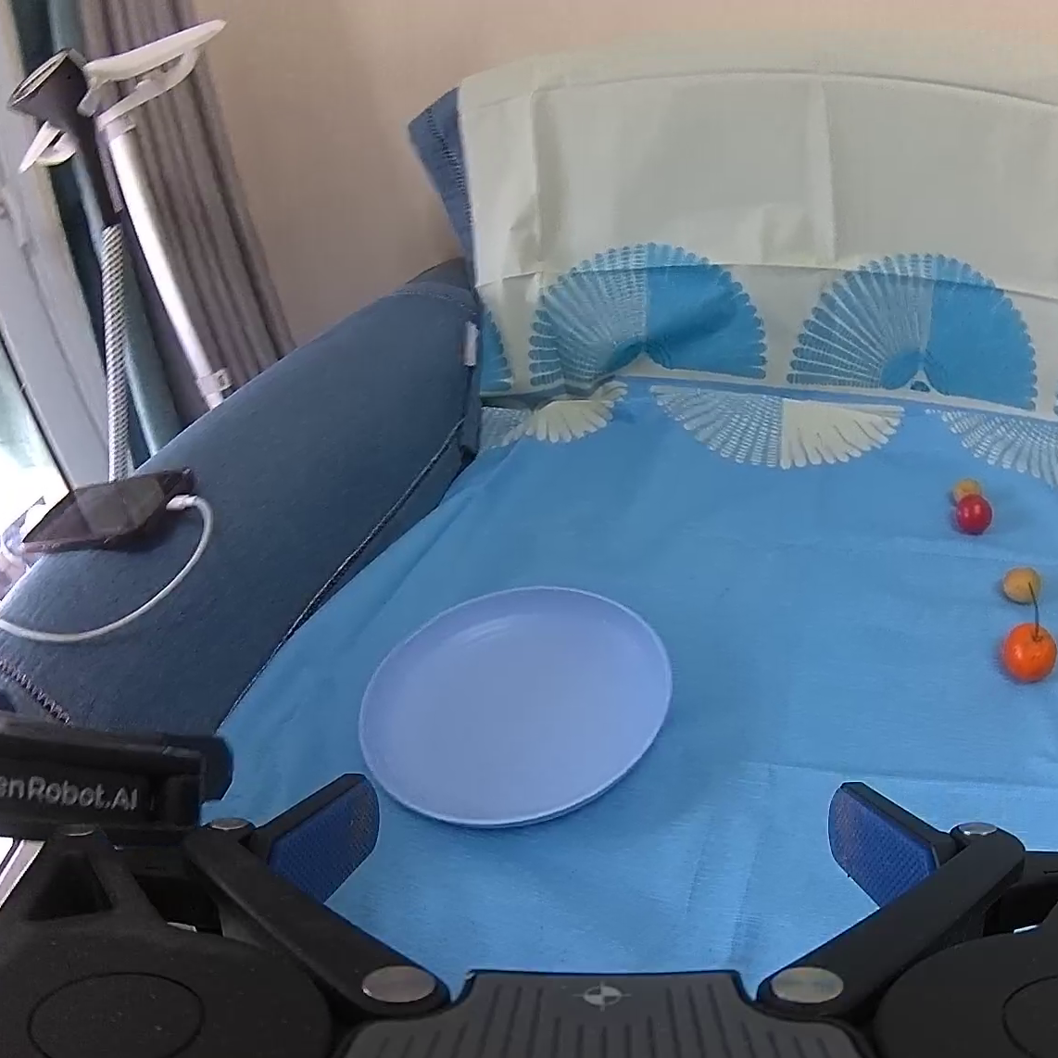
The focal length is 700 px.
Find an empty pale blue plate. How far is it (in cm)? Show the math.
Pixel: (516, 700)
Opposite edges: (360, 743), (670, 672)
Span in the image = √((670 − 360)² + (743 − 672)²) = 318 px
Physical span ≈ 19.1 cm
Distance = focal length × physical span / span in the image = 700 × 19.1 / 318 = 42.0 cm
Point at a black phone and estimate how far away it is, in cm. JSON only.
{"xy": [108, 510], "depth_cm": 38.6}
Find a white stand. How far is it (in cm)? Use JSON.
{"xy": [149, 245], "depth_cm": 63.1}
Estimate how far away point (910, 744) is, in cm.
36.7
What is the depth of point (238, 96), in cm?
72.3
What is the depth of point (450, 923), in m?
0.326
